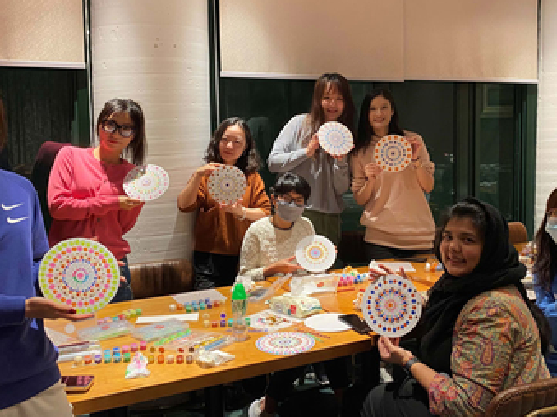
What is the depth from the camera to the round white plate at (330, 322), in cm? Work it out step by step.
Edge pixels: (304, 325), (350, 325)
True size across the view ≈ 19.9 cm
Size in the image = 350 - 304 = 46 px
Focal length ≈ 560 px
Depth = focal length · true size / size in the image = 560 · 19.9 / 46 = 242.3 cm
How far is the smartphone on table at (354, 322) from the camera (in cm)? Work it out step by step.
Edge pixels: (342, 314), (368, 333)
True size across the view ≈ 14.1 cm
Size in the image = √((368 - 342)² + (333 - 314)²) = 32 px
Depth = focal length · true size / size in the image = 560 · 14.1 / 32 = 246.8 cm
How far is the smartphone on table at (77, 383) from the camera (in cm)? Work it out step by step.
Edge pixels: (61, 381), (93, 381)
True size across the view ≈ 10.5 cm
Size in the image = 93 - 61 = 32 px
Depth = focal length · true size / size in the image = 560 · 10.5 / 32 = 183.8 cm
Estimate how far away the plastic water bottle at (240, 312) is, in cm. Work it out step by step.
Edge pixels: (238, 282), (240, 341)
True size across the view ≈ 24.5 cm
Size in the image = √((240 - 238)² + (341 - 282)²) = 59 px
Depth = focal length · true size / size in the image = 560 · 24.5 / 59 = 232.5 cm
